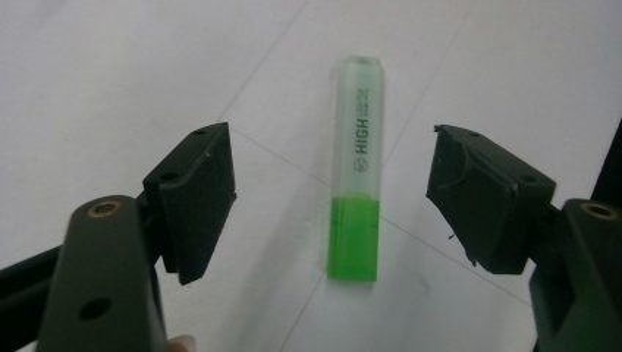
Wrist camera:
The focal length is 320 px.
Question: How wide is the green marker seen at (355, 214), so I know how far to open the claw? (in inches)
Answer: 1.0 inches

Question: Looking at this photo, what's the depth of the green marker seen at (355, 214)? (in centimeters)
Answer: 15.8 centimeters

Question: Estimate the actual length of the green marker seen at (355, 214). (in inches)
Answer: 4.9 inches

